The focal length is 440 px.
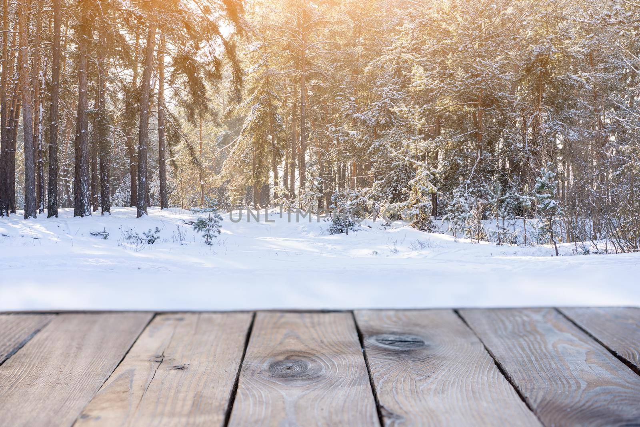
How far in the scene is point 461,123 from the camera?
51.4ft

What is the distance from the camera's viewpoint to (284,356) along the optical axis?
3.42 feet

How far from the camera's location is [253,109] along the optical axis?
1925 cm

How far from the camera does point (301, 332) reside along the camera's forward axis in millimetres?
1196

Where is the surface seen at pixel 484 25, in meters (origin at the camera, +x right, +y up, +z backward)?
(5.37, 6.15, -14.27)

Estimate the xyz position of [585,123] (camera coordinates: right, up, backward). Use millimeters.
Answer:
(9598, 3264, -15758)

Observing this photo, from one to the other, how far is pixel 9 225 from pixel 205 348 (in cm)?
1235

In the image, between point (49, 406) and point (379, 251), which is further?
point (379, 251)

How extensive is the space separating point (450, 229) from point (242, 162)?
12877 millimetres

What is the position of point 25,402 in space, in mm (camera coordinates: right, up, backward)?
(-549, -352, -812)

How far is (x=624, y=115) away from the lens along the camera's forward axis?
1381 centimetres

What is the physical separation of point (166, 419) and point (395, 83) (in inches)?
708

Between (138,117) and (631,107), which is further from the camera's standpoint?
(138,117)

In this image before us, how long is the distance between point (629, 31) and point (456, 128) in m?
5.53

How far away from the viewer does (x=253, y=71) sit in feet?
59.5

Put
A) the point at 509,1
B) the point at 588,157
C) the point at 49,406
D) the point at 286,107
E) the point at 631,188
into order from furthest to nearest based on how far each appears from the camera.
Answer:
the point at 286,107 → the point at 509,1 → the point at 588,157 → the point at 631,188 → the point at 49,406

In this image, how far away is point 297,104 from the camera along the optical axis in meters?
20.4

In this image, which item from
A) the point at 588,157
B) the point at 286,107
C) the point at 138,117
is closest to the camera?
the point at 588,157

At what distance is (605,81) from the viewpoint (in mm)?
15930

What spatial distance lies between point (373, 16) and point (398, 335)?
813 inches

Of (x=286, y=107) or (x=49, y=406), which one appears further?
(x=286, y=107)

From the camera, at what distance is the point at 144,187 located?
43.3 feet

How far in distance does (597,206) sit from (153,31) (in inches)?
483
